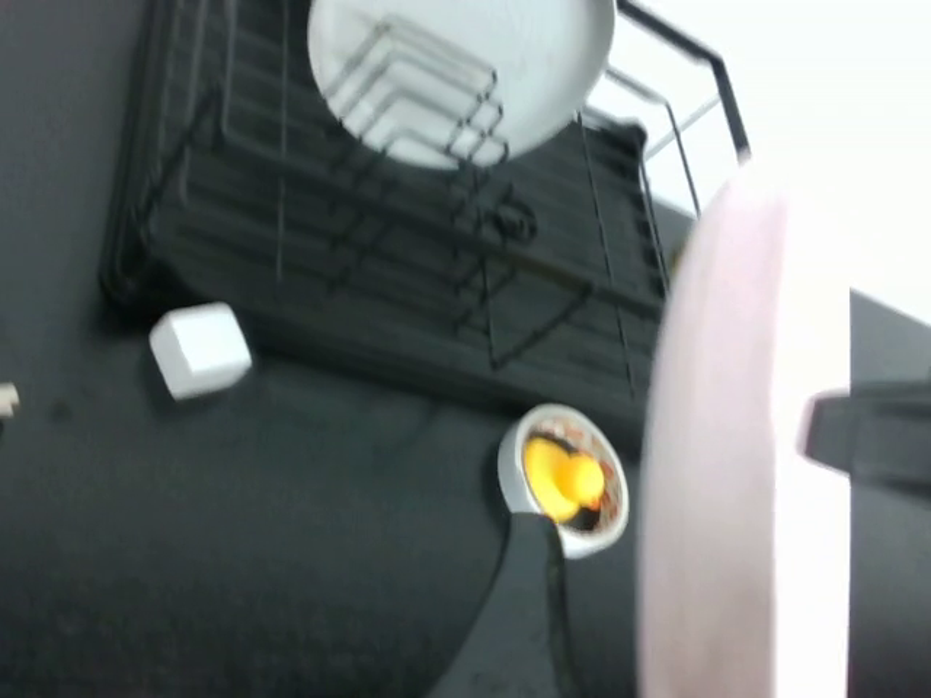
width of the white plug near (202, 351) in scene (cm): 4.5
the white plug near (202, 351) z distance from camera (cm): 44.1
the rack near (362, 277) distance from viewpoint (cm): 54.9
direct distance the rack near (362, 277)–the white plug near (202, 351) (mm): 136
